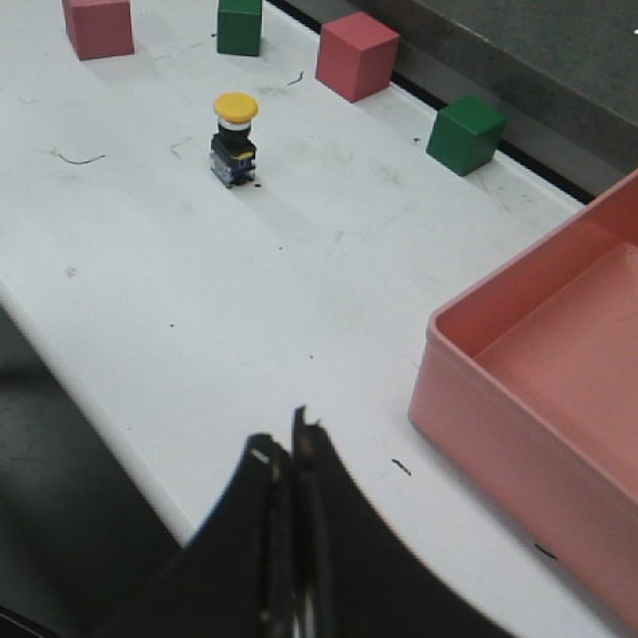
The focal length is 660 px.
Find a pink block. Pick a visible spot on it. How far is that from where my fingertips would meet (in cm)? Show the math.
Where the fingertips would meet: at (293, 482), depth: about 11.7 cm
Pink block: at (97, 18), depth: about 68.7 cm
Ahead = object depth - fingertip depth = 68.7 - 11.7 = 57.0 cm
Right of the fingertips: about -18.8 cm
Down from the fingertips: about -32.4 cm
Straight-line distance = sqrt(ahead^2 + right^2 + down^2) = sqrt(57.0^2 + (-18.8)^2 + (-32.4)^2) = 68.2 cm
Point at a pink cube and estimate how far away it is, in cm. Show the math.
Pixel: (356, 58)
Edges: (318, 52), (394, 61)
Apparent size = sqrt((394 - 318)^2 + (61 - 52)^2) = 77 px
True size: about 8.2 cm
Distance = focal length * true size / apparent size = 660 * 8.2 / 77 = 70.3 cm
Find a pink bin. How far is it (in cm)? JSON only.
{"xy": [563, 387], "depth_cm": 49.1}
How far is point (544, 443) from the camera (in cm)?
35.9
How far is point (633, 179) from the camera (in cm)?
50.2
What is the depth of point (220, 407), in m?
0.460
